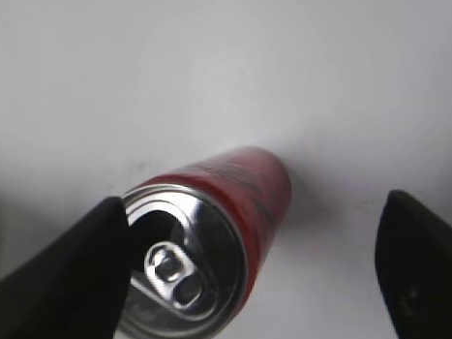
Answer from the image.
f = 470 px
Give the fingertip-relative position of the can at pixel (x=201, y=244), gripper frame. Left 0.6 inches, down 0.3 inches and forward 0.2 inches
